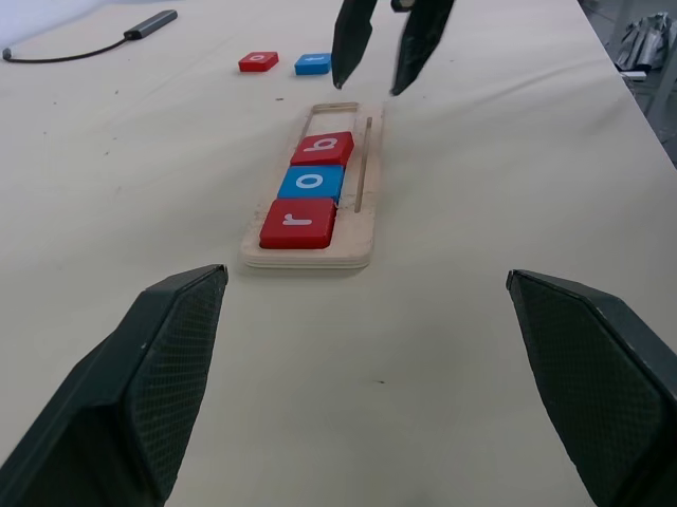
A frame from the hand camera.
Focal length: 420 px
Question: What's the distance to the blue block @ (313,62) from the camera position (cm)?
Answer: approx. 38.7 cm

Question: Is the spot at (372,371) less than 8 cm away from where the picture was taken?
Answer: nope

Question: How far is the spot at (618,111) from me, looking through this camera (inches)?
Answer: approx. 11.3 in

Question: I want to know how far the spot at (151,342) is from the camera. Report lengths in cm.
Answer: approx. 6.4 cm

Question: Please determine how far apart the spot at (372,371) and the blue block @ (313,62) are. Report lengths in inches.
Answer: approx. 13.0 in

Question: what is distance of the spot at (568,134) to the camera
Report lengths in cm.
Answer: approx. 26.7 cm

